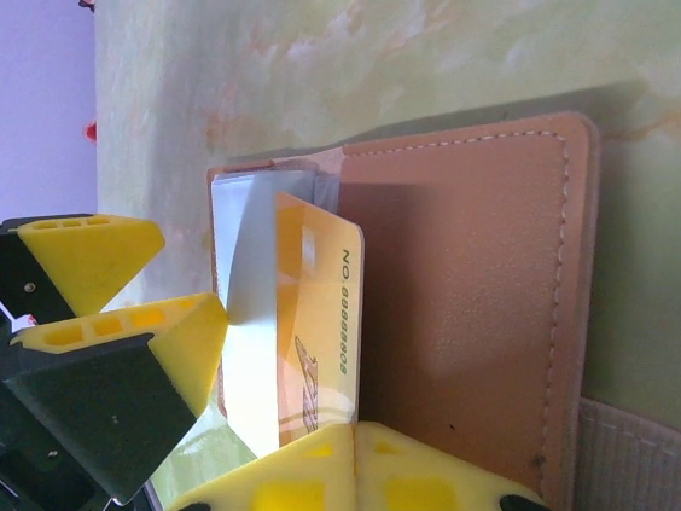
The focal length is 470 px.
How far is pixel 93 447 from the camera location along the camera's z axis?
13.6 cm

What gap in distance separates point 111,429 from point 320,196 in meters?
0.092

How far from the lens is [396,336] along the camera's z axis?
0.099m

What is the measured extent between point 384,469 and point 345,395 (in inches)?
0.88

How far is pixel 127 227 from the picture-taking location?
9.35 inches

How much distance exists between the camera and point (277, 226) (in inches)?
4.98

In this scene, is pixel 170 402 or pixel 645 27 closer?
pixel 645 27

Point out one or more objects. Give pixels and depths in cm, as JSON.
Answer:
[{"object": "glossy golden credit card", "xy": [318, 323], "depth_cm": 10.3}]

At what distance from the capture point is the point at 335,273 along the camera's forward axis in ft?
0.308

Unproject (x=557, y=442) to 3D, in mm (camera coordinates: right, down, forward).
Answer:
(33, 29, 71)

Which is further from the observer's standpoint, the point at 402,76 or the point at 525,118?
the point at 402,76

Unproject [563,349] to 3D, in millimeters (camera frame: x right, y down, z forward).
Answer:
(34, 14, 70)

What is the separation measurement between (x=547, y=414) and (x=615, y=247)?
0.028m

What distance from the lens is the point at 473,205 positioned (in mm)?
83

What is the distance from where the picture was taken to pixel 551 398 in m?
0.072

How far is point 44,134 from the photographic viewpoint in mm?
626

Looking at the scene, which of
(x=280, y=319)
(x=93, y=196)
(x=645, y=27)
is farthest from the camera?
(x=93, y=196)

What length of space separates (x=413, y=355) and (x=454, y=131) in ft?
0.146
